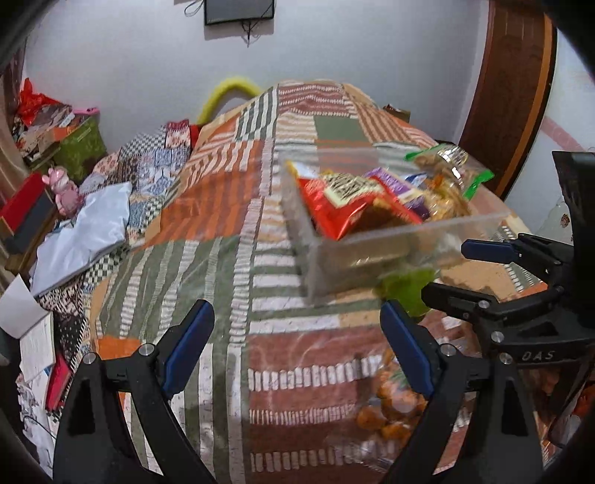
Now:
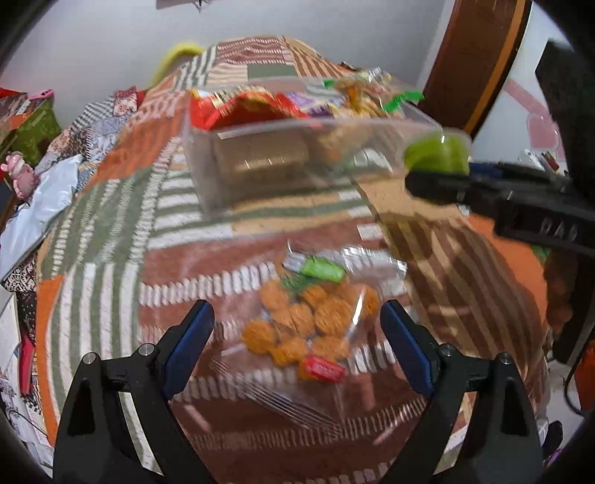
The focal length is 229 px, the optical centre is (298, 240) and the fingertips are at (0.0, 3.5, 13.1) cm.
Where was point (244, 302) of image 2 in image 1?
[355, 389]
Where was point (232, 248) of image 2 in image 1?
[341, 339]
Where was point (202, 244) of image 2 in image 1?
[311, 333]
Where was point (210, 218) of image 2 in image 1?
[313, 305]
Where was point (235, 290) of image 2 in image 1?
[347, 379]
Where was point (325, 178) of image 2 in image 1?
[412, 264]
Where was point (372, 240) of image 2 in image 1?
[453, 328]
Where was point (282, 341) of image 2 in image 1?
[391, 421]
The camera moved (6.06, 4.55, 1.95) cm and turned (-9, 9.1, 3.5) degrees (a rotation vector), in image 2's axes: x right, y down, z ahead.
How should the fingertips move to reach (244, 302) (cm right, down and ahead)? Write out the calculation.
In image 1: (355, 389)
Lens distortion: too large to triangulate
Estimated depth ≈ 14.5 cm
Right of the camera ≈ -3.6 cm
Down from the camera ≈ 4.1 cm
From the fingertips = (right, down, depth) - fingertips = (-3.6, 4.1, 14.5) - (0.0, 3.5, 13.1) = (-3.6, 0.6, 1.4) cm
Would the fingertips close on that exact spot? maybe
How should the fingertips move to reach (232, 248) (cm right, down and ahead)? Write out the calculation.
In image 1: (341, 339)
Lens distortion: too large to triangulate
Estimated depth ≈ 16.8 cm
Right of the camera ≈ -5.0 cm
Down from the camera ≈ 0.6 cm
From the fingertips = (right, down, depth) - fingertips = (-5.0, 0.6, 16.8) - (0.0, 3.5, 13.1) = (-5.0, -2.9, 3.7) cm
Would the fingertips close on that exact spot? no
